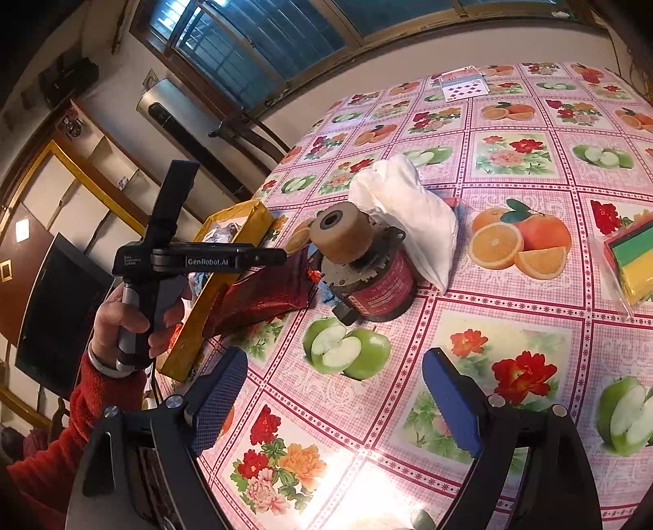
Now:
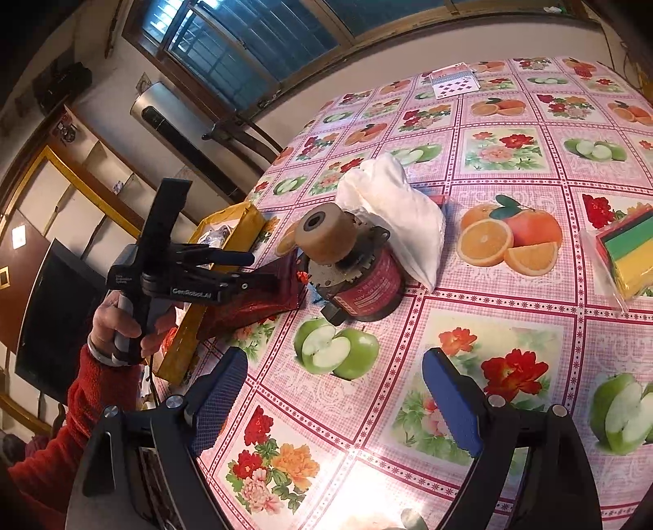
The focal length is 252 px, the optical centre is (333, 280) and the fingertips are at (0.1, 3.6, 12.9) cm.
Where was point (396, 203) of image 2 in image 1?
[410, 204]
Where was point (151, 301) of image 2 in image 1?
[159, 289]
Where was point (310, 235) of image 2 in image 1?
[327, 233]
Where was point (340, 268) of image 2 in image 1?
[355, 268]
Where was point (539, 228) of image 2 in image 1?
[548, 233]
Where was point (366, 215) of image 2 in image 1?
[382, 215]
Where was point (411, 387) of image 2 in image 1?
[422, 388]
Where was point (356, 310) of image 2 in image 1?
[369, 310]
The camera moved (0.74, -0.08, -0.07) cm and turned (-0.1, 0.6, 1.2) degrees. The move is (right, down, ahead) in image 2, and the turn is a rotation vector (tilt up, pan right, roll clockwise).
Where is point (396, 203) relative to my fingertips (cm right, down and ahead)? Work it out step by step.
In image 1: (410, 204)
Lens distortion: small
Without the rotation = (410, 204) rotated by (0.1, -0.6, -1.2) degrees = (406, 202)
Shift in x = 406 - 396 = 10 px
Pixels from centre = 406 - 333 = 73 px
Depth = (focal length * move right - pixels from centre * move ahead) / shift = (252 * 0.74 - 73 * (-0.07)) / 10 = (186.48 - (-5.11)) / 10 = 191.59 / 10 = 19.2 cm
Right of the camera ~ 5.1 cm
Down from the camera ~ -6.2 cm
Offset = (right, down, depth) - fingertips = (5.1, -6.2, 19.2) - (0.1, 3.6, 12.9) = (5.0, -9.8, 6.3) cm
Would the fingertips close on that exact spot? no
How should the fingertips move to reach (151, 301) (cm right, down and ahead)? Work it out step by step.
In image 1: (159, 289)
Lens distortion: too large to triangulate
Estimated depth ~ 20.6 cm
Right of the camera ~ -18.5 cm
Down from the camera ~ 2.1 cm
Offset = (right, down, depth) - fingertips = (-18.5, 2.1, 20.6) - (0.1, 3.6, 12.9) = (-18.6, -1.5, 7.7) cm
Would the fingertips close on that exact spot? no
